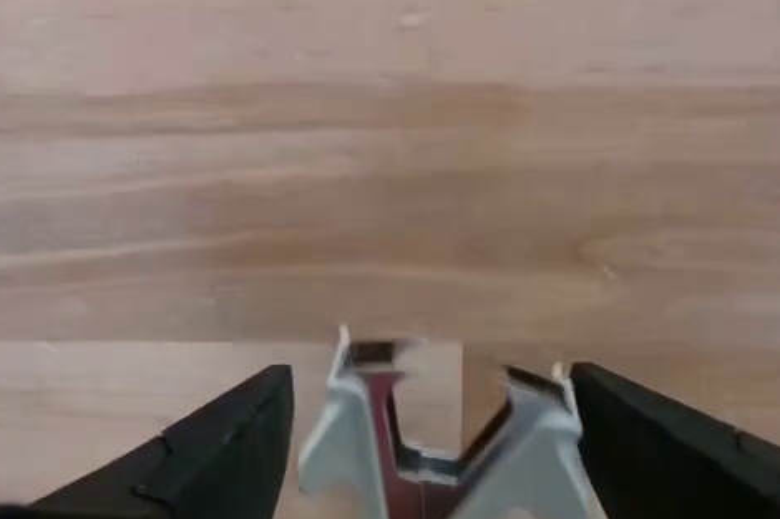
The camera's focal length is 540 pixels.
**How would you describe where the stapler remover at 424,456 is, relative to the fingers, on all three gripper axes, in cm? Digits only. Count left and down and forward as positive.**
[0.2, 2.2, 0.4]

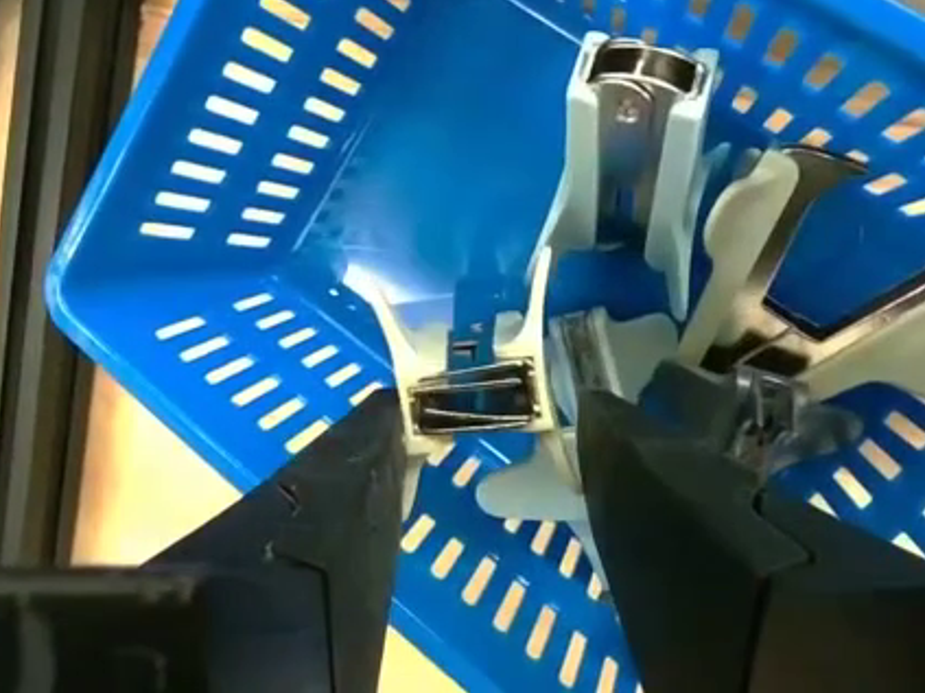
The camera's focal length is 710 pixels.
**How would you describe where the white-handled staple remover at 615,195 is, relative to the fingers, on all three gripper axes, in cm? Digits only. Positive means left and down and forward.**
[-2.3, -3.2, 2.5]

